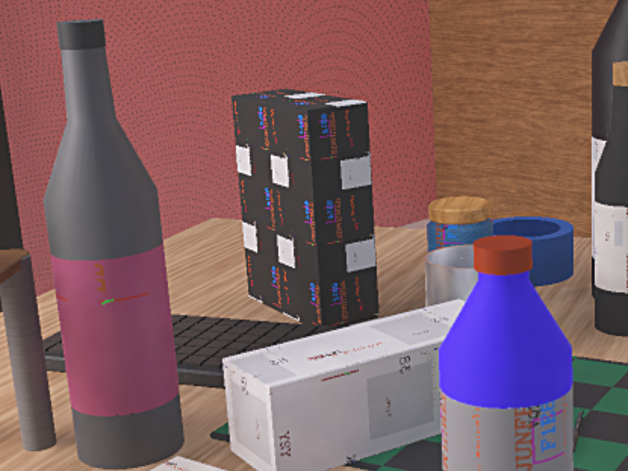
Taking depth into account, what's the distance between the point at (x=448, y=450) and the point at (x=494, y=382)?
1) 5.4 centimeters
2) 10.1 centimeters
1
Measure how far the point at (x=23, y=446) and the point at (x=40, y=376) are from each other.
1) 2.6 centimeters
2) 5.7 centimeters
2
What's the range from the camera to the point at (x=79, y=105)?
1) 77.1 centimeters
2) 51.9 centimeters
1
